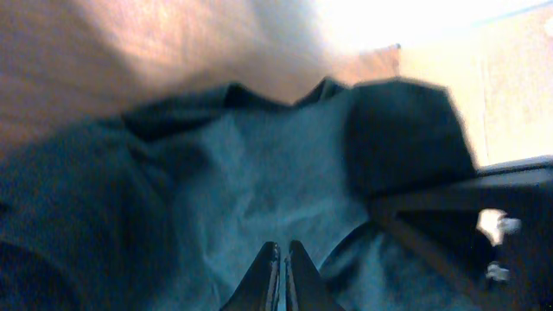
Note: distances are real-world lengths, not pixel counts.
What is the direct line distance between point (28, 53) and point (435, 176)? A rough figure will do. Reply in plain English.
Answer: approx 19 cm
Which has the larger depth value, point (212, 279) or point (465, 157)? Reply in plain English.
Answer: Point (212, 279) is more distant.
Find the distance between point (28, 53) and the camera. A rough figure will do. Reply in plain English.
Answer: It's about 11 cm away.
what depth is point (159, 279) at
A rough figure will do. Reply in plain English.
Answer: Roughly 14 cm from the viewpoint.
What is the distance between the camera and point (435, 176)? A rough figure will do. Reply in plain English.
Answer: Roughly 14 cm.
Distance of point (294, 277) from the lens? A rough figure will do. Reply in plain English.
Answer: It's roughly 7 cm from the lens.
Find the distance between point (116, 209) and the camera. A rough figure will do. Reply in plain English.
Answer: About 12 cm.
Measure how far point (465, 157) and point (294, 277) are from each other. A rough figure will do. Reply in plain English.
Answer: I'd say 11 cm.
